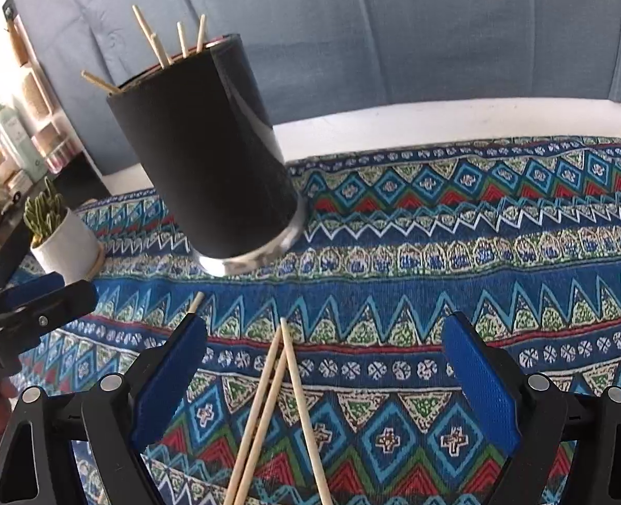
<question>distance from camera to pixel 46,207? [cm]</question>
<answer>Pixel 46,207 sits about 26.3 centimeters away.</answer>
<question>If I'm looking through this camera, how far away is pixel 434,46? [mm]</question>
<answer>Depth: 292 millimeters.</answer>
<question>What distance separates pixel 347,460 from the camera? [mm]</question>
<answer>The depth is 140 millimeters.</answer>
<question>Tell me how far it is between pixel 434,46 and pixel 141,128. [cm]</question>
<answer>Best guess: 31.9 centimeters.</answer>
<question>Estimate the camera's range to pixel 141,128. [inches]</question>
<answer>I'd say 6.8 inches.</answer>
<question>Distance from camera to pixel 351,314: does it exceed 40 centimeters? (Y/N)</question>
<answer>N.</answer>
